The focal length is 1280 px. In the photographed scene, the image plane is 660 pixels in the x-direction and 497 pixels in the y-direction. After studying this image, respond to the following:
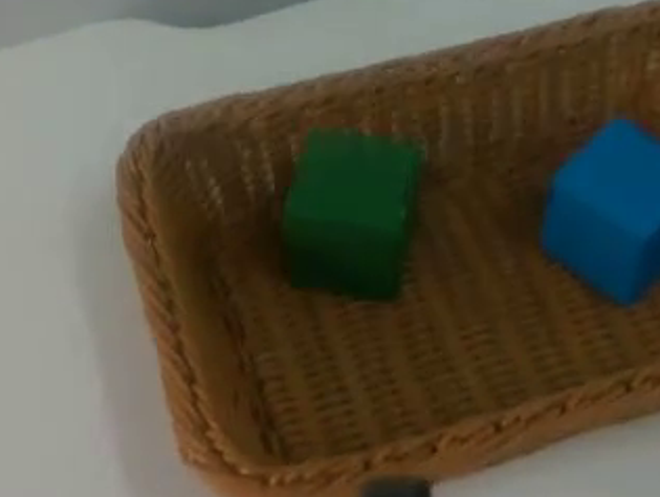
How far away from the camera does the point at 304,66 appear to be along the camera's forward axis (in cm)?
66.5

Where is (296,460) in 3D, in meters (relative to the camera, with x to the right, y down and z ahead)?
(-0.013, 0.083, 0.510)

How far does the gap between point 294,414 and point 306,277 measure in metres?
0.062

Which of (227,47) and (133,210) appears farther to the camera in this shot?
(227,47)

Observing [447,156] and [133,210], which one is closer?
[133,210]

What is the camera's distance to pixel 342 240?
1.728 feet

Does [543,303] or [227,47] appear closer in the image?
[543,303]

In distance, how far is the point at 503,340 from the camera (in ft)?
1.784

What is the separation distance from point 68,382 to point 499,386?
18.1 cm

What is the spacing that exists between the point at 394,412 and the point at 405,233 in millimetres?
74

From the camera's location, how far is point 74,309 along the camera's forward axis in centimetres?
57.6

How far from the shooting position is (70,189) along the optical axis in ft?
2.031

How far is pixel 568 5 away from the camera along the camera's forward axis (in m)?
0.687

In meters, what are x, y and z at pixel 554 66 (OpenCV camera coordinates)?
(0.103, -0.084, 0.585)

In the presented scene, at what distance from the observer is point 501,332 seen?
547mm

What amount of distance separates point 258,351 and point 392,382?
58 mm

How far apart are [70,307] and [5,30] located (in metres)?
0.175

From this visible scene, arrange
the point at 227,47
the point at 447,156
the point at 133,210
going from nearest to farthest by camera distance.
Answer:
the point at 133,210
the point at 447,156
the point at 227,47

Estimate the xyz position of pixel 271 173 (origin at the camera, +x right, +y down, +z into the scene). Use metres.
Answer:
(-0.026, -0.034, 0.576)

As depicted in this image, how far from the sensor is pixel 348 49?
2.203ft

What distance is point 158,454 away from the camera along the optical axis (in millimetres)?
530

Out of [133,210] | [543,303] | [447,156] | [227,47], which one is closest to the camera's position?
[133,210]

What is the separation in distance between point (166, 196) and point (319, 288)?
0.076 meters
